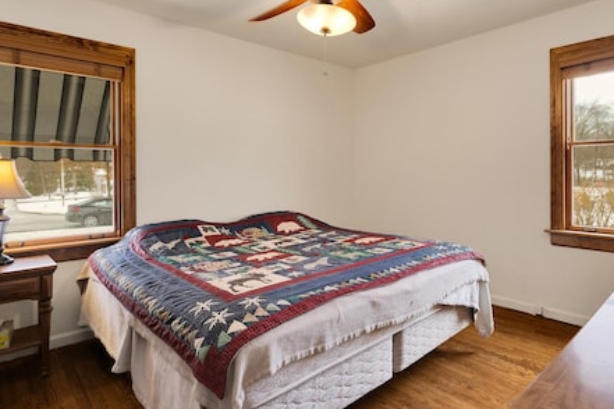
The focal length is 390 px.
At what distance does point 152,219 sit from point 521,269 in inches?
123

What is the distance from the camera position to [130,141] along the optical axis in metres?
3.11

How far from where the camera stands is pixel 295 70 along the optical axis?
4.08m

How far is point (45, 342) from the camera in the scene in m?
2.53

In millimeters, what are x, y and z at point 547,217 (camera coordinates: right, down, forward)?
(1987, 106, 3047)

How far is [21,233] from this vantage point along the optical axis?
9.42 feet

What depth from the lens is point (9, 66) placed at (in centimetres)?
271

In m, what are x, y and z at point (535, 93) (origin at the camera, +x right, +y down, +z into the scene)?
(1.91, -0.93, 3.03)

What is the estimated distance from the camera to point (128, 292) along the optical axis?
2.06m

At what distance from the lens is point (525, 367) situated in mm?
2370

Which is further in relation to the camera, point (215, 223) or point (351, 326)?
point (215, 223)

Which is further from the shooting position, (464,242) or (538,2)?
(464,242)

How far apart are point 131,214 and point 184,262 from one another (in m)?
0.98

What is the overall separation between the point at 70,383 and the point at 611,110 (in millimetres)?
4082

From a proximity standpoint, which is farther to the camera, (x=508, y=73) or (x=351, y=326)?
(x=508, y=73)

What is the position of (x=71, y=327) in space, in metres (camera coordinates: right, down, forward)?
(-1.66, 0.86, 2.97)

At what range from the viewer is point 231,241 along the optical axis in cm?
308

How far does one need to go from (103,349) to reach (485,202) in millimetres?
3257

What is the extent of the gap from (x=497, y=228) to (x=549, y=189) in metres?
0.56

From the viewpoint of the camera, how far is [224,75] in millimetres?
3577

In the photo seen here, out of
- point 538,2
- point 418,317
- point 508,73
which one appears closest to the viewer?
point 418,317

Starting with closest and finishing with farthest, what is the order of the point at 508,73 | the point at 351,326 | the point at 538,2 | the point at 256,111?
the point at 351,326
the point at 538,2
the point at 508,73
the point at 256,111

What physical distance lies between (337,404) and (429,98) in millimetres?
3019
